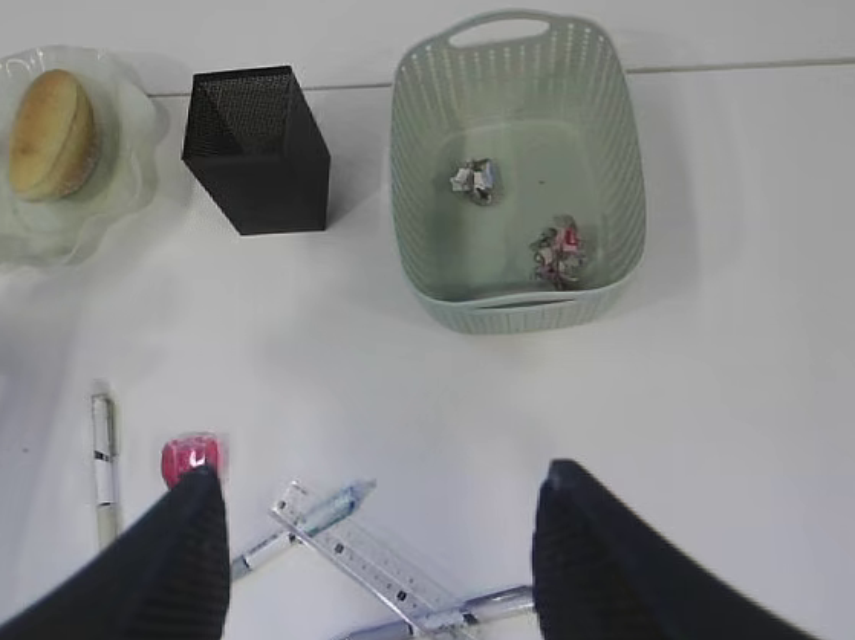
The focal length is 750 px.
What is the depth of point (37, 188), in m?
0.597
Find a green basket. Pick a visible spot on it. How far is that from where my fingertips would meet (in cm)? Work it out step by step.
Where the fingertips would meet: at (374, 483), depth ≈ 12.1 cm
Green basket: at (537, 103), depth ≈ 57.3 cm
Forward = object depth − fingertip depth = 57.3 − 12.1 = 45.2 cm
Right of the fingertips ≈ 11.9 cm
Down from the fingertips ≈ -19.5 cm
Straight-line distance = √(forward² + right² + down²) = √(45.2² + 11.9² + (-19.5)²) = 50.6 cm
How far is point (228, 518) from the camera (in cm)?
51.7
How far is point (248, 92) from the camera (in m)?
0.540
